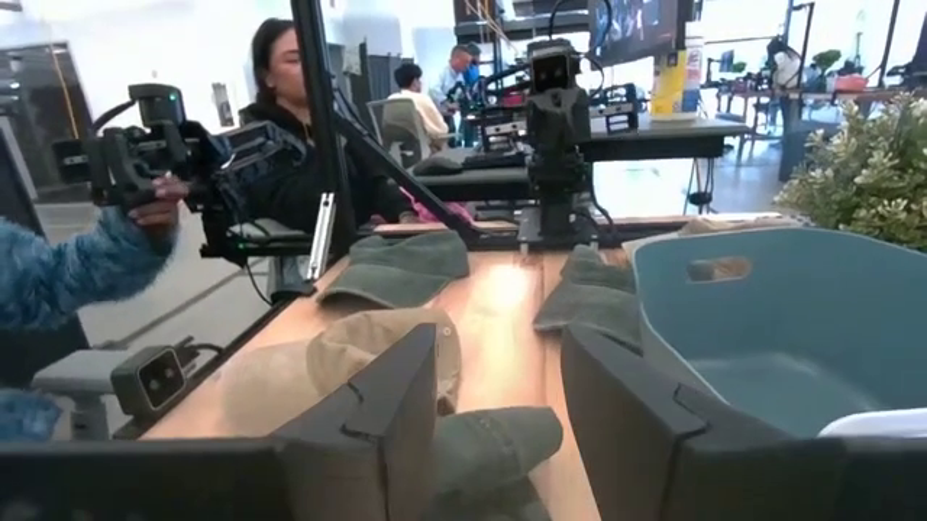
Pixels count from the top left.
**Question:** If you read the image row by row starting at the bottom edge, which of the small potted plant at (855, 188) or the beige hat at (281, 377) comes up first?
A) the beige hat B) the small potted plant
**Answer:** A

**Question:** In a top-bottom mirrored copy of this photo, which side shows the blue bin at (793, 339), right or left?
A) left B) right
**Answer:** B

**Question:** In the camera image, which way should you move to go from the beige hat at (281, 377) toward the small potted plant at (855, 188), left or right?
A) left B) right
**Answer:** B

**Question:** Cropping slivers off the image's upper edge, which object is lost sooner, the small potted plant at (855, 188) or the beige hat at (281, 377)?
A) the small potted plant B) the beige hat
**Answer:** A

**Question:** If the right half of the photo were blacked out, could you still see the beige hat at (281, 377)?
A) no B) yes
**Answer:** B

